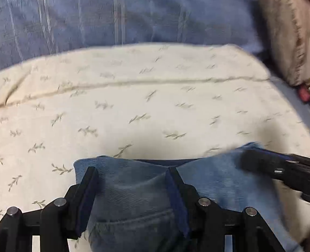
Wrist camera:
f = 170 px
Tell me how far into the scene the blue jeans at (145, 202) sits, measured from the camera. 11 centimetres
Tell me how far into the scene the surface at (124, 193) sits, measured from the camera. 11 centimetres
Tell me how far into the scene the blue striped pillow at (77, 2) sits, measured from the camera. 23 centimetres
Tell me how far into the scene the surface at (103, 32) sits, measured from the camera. 29 centimetres
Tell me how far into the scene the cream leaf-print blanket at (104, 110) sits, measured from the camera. 22 centimetres
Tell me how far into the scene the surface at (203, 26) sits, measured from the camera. 36 centimetres
